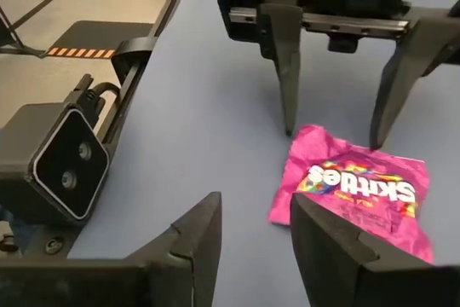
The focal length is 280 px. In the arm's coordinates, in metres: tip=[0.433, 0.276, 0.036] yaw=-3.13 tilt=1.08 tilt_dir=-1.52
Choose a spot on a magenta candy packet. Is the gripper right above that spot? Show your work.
Magenta candy packet: at (368, 184)
Where the gripper would land: (259, 244)
Offset right in the image ≈ 0.062 m
Offset up in the image ≈ 0.031 m
Image right, in the arm's axes = (cos(yaw), sin(yaw)) = (cos(-3.13), sin(-3.13)) = (-1.000, -0.012)
Image up, in the arm's axes = (-sin(yaw), cos(yaw)) = (0.012, -1.000)
Move = offset right × image right + offset up × image up = 0.062 × (-1.000, -0.012) + 0.031 × (0.012, -1.000) = (-0.062, -0.032) m
Target = tip + move = (0.433, 0.276) + (-0.062, -0.032) = (0.371, 0.244) m
Length of the move = √((-0.062)² + (-0.032)²) = 0.070 m
Lined up (within 0.02 m)? 0.070 ≥ 0.02, so no
